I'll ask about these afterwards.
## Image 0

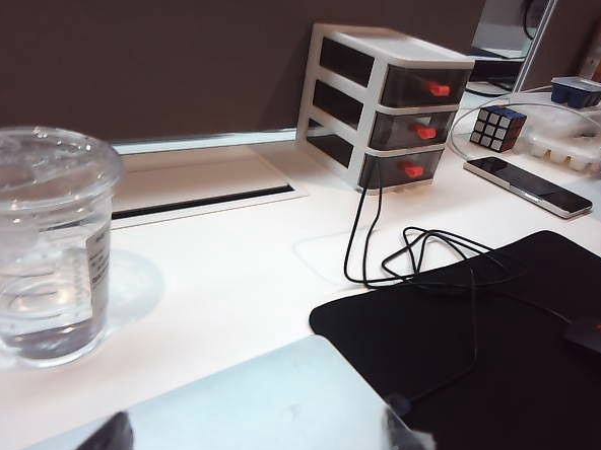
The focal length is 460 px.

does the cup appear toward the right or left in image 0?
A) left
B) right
A
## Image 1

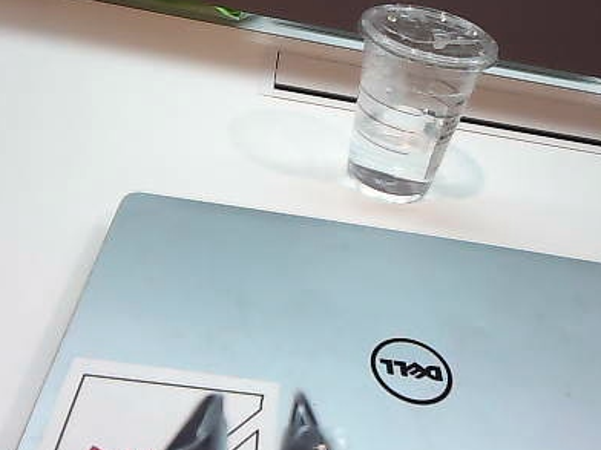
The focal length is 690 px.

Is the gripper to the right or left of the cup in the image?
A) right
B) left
B
